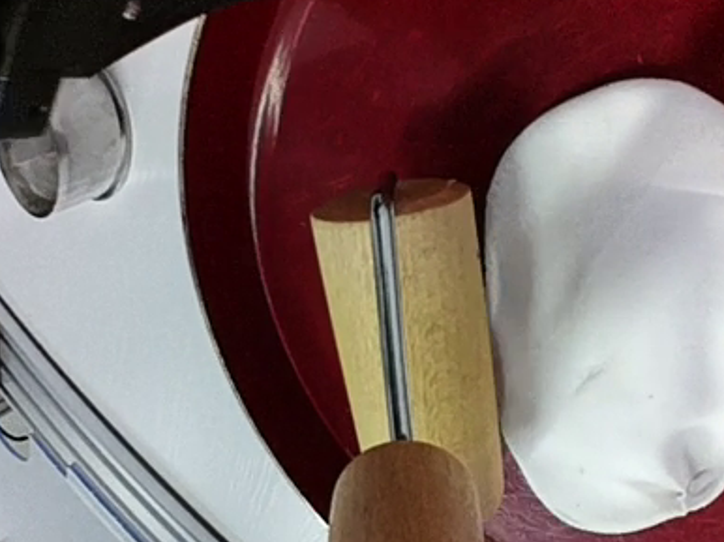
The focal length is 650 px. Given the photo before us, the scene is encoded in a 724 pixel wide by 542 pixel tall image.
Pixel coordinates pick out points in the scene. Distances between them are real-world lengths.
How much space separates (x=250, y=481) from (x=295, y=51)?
205mm

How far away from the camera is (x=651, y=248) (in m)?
0.152

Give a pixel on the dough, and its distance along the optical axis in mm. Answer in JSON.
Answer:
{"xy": [648, 304], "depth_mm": 157}

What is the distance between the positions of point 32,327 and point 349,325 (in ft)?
1.085

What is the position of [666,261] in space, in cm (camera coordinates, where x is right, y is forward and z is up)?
(7.7, 15.1, 0.3)

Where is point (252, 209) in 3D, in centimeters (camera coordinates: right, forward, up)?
(-4.1, 23.7, 2.3)

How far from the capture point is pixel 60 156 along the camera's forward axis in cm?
25.5

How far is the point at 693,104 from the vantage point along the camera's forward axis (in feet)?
0.444

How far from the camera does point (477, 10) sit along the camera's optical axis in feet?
0.547

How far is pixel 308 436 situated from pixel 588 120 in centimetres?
16.1

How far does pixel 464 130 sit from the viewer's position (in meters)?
0.181

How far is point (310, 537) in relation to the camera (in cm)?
29.4

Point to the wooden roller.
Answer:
[413,327]

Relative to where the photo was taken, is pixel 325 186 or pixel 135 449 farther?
pixel 135 449

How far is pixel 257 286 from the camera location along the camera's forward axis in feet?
0.804

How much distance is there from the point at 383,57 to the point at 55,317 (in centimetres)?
28.6

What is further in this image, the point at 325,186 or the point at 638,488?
the point at 325,186

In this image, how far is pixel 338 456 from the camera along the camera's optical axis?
249 millimetres

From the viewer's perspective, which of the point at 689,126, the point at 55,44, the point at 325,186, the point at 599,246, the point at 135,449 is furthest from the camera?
the point at 135,449
